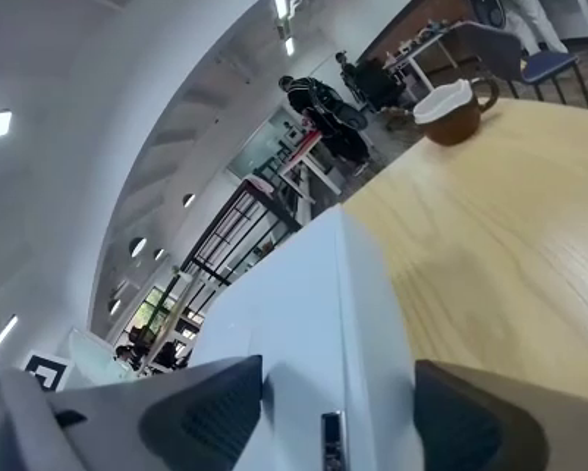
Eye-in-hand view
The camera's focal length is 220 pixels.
What's the depth of the spot at (392, 151) in this frame, in cm? Round it. 253 centimeters
Work out how much farther the spot at (182, 79) lies from the camera than the spot at (477, 129) does. Answer in cm. Round it. 176 centimeters
dist the spot at (449, 104) to the spot at (519, 250), in cm? Round it. 22 centimeters
